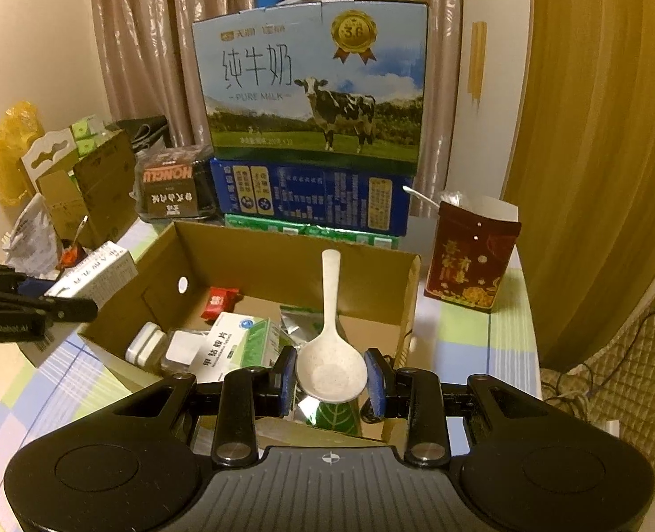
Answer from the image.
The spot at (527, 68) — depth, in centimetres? 39.4 cm or so.
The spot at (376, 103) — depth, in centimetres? 32.1 cm or so.
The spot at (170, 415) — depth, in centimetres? 6.4 cm or so.
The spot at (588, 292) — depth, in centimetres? 62.1 cm or so.
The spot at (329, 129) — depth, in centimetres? 35.9 cm or so.
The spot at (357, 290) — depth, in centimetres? 41.8 cm or so.
